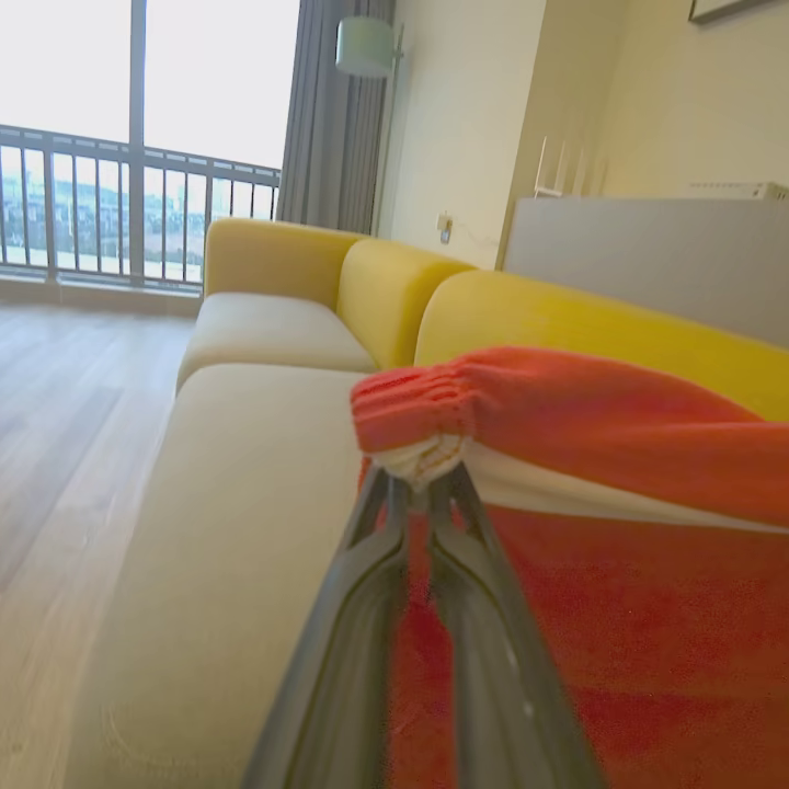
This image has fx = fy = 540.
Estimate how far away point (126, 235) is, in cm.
283.3
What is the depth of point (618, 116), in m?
1.52
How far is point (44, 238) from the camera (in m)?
2.73
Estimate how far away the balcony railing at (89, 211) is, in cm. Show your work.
Real span ~ 69.2 cm
Edges: (80, 274), (100, 140)
Apparent span = sqrt((100 - 80)**2 + (274 - 140)**2) = 135 px
Distance from the camera = focal length * real span / apparent span = 540 * 69.2 / 135 = 276.8 cm
